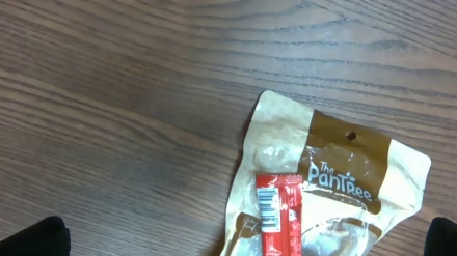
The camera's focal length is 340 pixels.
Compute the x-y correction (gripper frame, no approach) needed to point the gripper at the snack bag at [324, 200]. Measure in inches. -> Right: 2.4 inches, then down: 3.6 inches.
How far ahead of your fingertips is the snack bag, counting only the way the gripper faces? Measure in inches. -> 4.9 inches.
